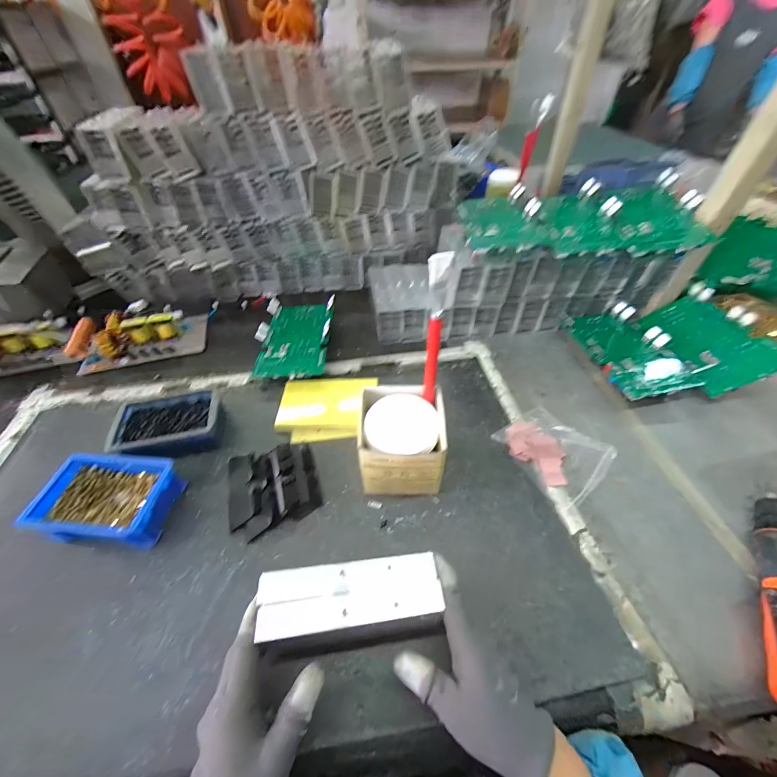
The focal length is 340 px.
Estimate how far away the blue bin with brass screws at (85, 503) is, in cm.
43.2
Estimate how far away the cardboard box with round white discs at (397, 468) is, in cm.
45.9
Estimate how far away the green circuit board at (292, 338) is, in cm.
65.4
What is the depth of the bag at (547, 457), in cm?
48.9
